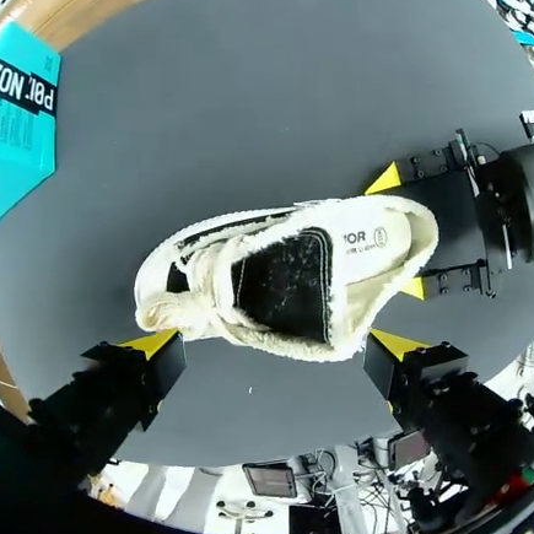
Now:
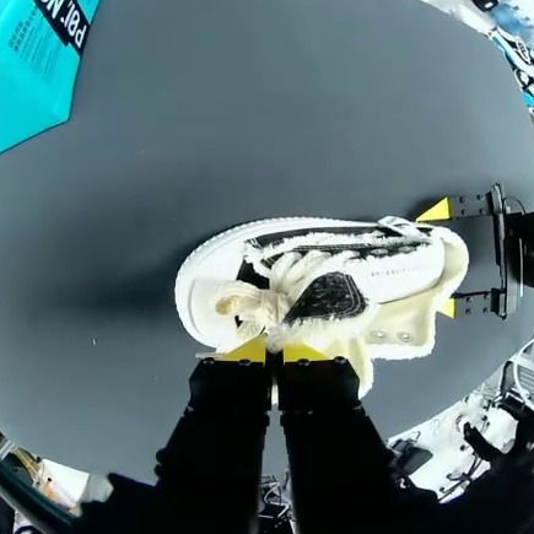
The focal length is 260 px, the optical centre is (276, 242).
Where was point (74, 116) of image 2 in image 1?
[59, 166]
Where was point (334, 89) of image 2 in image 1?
[256, 82]
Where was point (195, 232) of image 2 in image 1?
[153, 241]
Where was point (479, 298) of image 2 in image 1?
[455, 274]
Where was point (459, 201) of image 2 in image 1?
[410, 162]
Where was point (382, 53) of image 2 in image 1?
[310, 27]
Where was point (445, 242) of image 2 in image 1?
[402, 212]
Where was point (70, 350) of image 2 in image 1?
[85, 347]
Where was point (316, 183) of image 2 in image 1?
[246, 178]
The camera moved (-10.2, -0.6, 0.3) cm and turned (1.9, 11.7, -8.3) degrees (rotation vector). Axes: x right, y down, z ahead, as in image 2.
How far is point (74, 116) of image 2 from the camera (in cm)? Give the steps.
In image 1: (59, 166)
Lens distortion: too large to triangulate
Depth ≈ 18.1 cm
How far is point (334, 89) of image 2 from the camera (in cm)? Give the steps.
In image 1: (256, 82)
Lens distortion: too large to triangulate
Depth ≈ 22.5 cm
